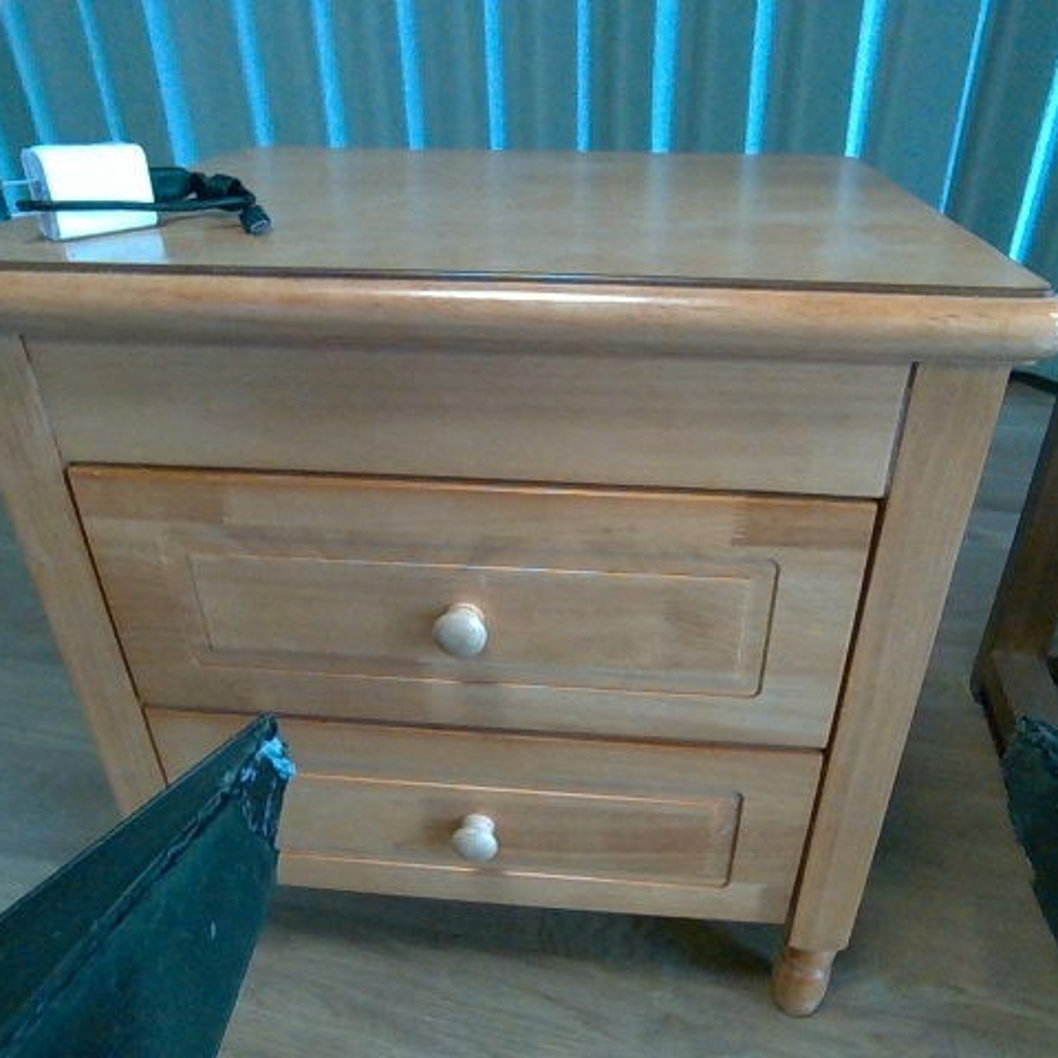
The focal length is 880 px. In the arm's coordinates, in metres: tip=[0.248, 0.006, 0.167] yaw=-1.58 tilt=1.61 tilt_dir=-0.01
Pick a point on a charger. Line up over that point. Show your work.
Charger: at (89, 184)
Spot straight below the gripper: below the image
Offset right in the image ≈ -0.213 m
Offset up in the image ≈ 0.332 m
Image right, in the arm's axes = (cos(yaw), sin(yaw)) = (cos(-1.58), sin(-1.58)) = (-0.009, -1.000)
Image up, in the arm's axes = (-sin(yaw), cos(yaw)) = (1.000, -0.009)
Move = offset right * image right + offset up * image up = -0.213 * (-0.009, -1.000) + 0.332 * (1.000, -0.009) = (0.334, 0.210) m
Target = tip + move = (0.248, 0.006) + (0.334, 0.210) = (0.582, 0.216) m
Distance to move = sqrt(0.334^2 + 0.210^2) = 0.395 m
Lined up already (within 0.02 m)? 0.395 >= 0.02, so no
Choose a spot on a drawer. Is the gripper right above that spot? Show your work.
Drawer: at (466, 596)
Spot straight below the gripper: below the image
Offset right in the image ≈ -0.055 m
Offset up in the image ≈ 0.281 m
Image right, in the arm's axes = (cos(yaw), sin(yaw)) = (cos(-1.58), sin(-1.58)) = (-0.009, -1.000)
Image up, in the arm's axes = (-sin(yaw), cos(yaw)) = (1.000, -0.009)
Move = offset right * image right + offset up * image up = -0.055 * (-0.009, -1.000) + 0.281 * (1.000, -0.009) = (0.281, 0.052) m
Target = tip + move = (0.248, 0.006) + (0.281, 0.052) = (0.529, 0.058) m
Distance to move = sqrt(0.281^2 + 0.052^2) = 0.286 m
Lined up (within 0.02 m)? 0.286 >= 0.02, so no
